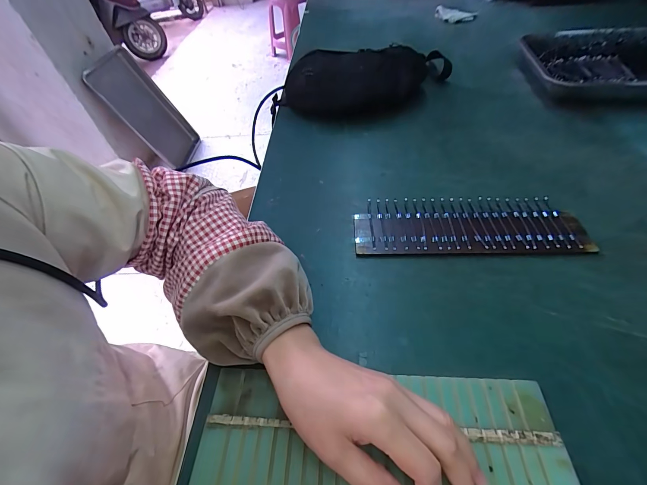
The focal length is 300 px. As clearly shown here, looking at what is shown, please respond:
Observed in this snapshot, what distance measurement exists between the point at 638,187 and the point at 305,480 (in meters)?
0.522

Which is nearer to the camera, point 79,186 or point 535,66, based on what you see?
point 79,186

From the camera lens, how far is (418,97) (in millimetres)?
589

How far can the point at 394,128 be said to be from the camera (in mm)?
518

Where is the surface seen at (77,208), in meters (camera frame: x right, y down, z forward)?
(-0.176, -0.025, 0.218)

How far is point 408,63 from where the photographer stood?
1.871 feet

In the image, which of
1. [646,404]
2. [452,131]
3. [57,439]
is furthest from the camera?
[452,131]

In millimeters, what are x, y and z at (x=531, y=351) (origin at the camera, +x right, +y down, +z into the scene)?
(186, 97, 274)

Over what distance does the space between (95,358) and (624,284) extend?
1.615 ft

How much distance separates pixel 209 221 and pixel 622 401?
0.383 metres

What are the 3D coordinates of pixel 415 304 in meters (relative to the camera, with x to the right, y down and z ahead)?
(0.094, 0.063, 0.310)

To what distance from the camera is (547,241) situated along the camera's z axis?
344 mm

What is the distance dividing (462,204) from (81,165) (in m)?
0.397

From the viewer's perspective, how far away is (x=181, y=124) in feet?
5.926

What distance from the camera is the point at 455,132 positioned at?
1.693 ft

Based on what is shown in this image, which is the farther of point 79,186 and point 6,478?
point 79,186

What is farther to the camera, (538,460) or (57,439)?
(538,460)

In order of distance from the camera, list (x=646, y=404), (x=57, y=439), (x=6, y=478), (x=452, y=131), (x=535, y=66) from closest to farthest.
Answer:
(x=6, y=478) < (x=57, y=439) < (x=646, y=404) < (x=452, y=131) < (x=535, y=66)

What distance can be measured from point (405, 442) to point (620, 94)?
64.6cm

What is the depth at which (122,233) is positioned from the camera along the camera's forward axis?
0.824 ft

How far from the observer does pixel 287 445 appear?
23.0 centimetres

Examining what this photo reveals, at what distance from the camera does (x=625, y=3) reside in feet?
2.584

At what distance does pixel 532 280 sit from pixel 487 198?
122 mm
